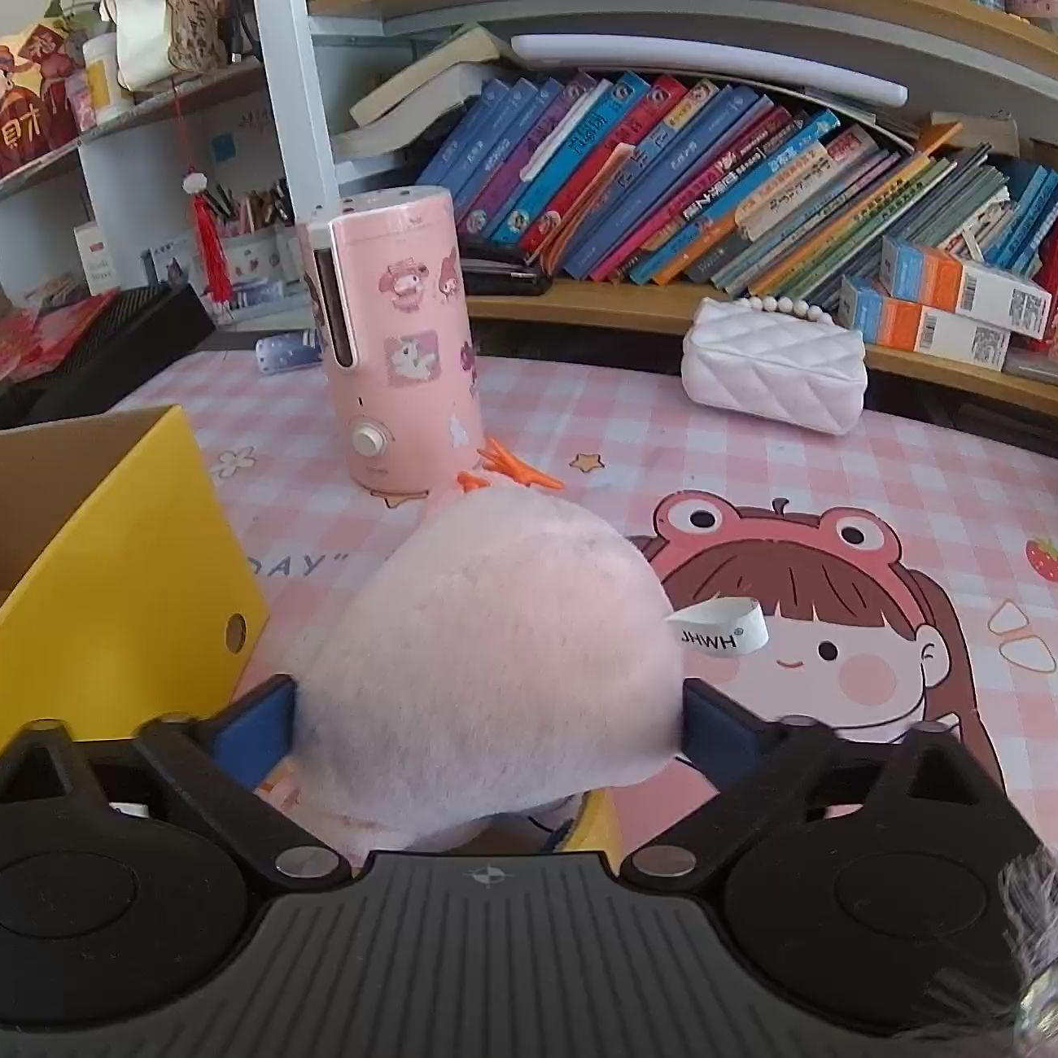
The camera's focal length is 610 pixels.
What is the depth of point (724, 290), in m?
0.46
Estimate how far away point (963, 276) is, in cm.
31.1
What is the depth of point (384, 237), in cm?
25.4
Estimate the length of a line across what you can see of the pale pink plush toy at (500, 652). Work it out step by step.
Actual size ≈ 7.9 cm
Endpoints: (295, 723), (665, 595)
Size in pixels = √((665 - 295)² + (723 - 595)²) = 392 px
